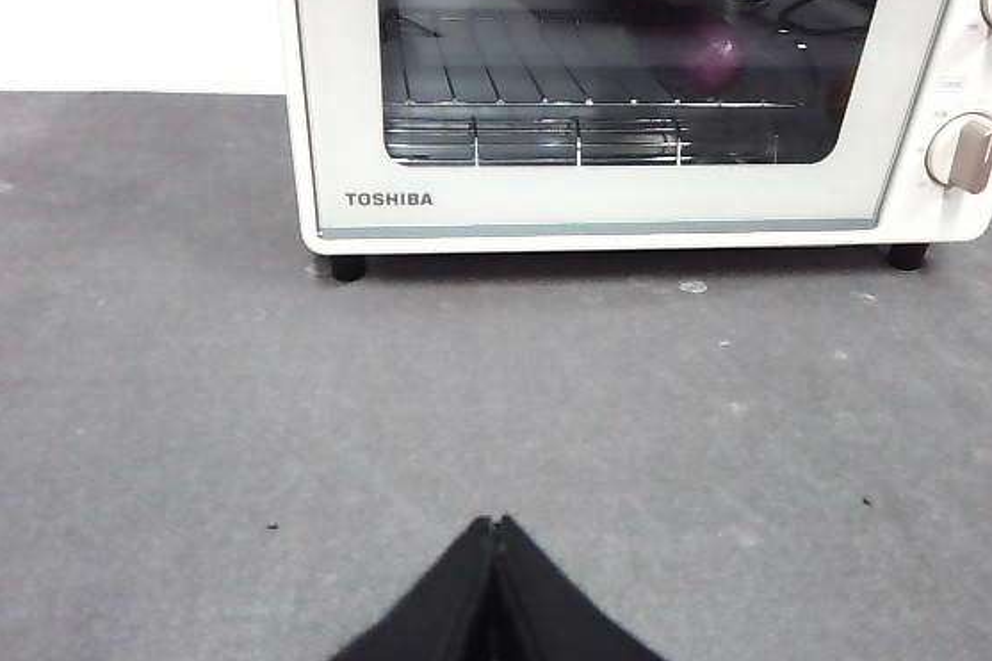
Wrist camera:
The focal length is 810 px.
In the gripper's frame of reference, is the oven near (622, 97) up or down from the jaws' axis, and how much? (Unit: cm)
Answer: 6.3 cm up
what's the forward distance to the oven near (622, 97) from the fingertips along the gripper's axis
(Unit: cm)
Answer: 29.7 cm
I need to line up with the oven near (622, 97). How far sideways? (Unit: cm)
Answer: 5.9 cm to the right
